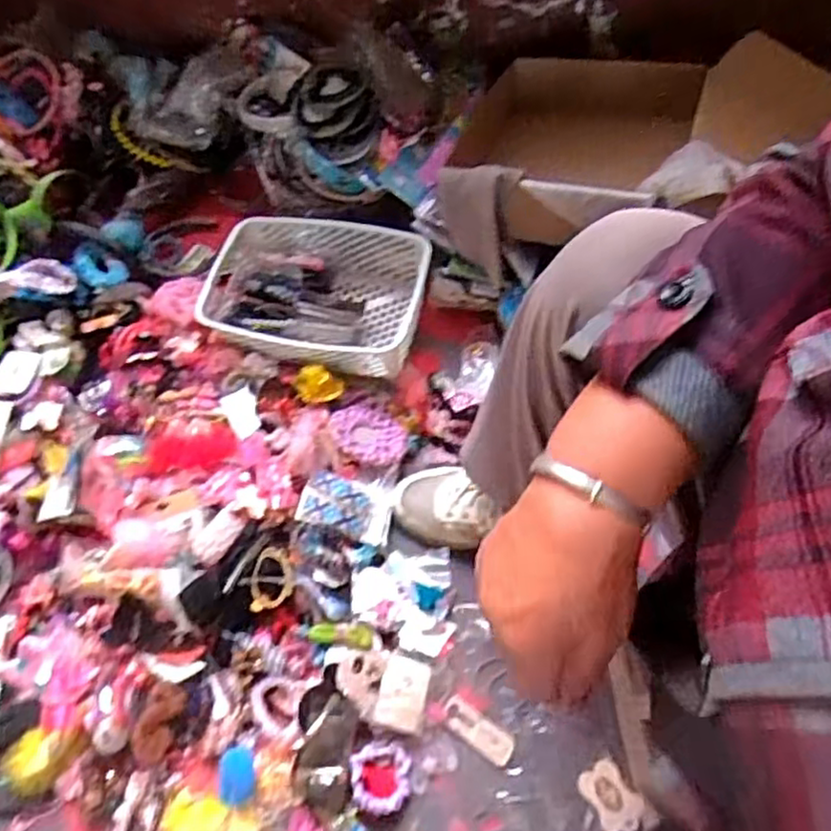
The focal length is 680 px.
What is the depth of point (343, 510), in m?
0.767
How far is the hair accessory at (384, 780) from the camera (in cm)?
66.8
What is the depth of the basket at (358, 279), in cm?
94.5
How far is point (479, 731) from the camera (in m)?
0.686
